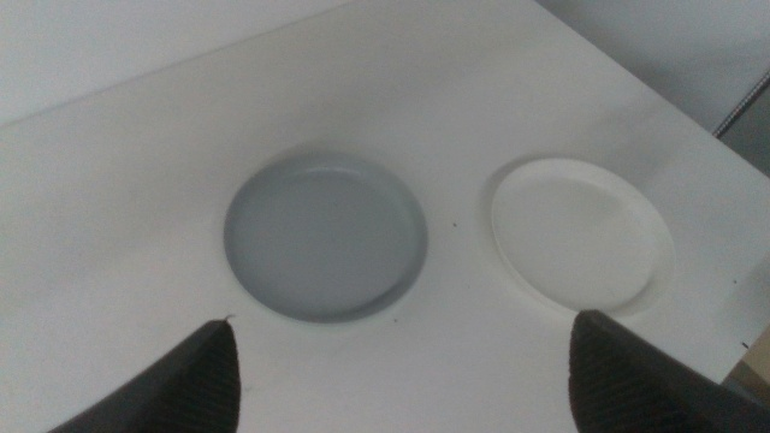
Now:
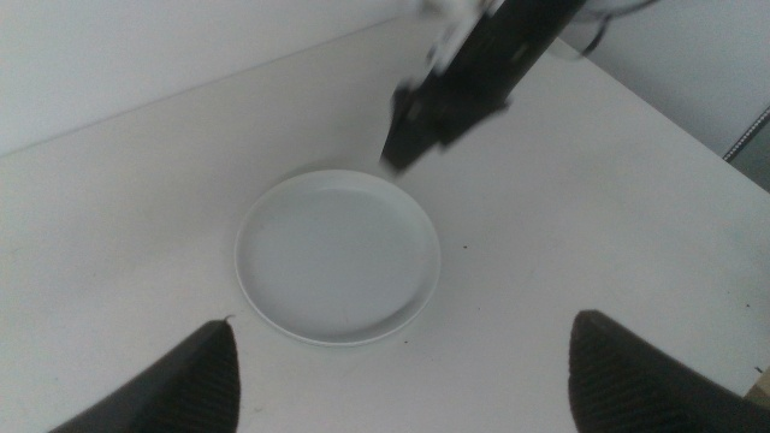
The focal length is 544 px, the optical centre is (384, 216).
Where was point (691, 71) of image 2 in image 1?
[682, 47]
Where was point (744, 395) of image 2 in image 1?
[730, 371]
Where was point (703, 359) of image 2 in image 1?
[690, 334]
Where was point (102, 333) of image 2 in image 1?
[89, 316]
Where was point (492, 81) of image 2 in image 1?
moved
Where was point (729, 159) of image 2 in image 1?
[721, 133]
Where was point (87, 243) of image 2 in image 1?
[72, 225]
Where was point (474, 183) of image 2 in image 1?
[464, 162]
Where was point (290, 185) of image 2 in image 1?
[278, 165]
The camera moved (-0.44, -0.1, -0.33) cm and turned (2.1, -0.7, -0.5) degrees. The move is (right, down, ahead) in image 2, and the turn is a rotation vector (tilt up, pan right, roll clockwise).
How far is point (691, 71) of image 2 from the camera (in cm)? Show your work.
Same point in image 1: (682, 47)
Lens distortion: small
With the camera's turn undone = (682, 47) rotated by (-2.1, 0.7, 0.5) degrees = (689, 70)
Parallax in x = 689 - 691 = -2 px, too small to triangulate
Depth by eye ~ 82.4 cm
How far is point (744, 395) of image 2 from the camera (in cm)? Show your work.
Same point in image 1: (730, 371)
Lens distortion: small
With the camera's turn undone = (730, 371) rotated by (-2.1, 0.7, 0.5) degrees = (742, 397)
Parallax in x = 742 - 744 = -2 px, too small to triangulate
Depth by eye ~ 50.3 cm
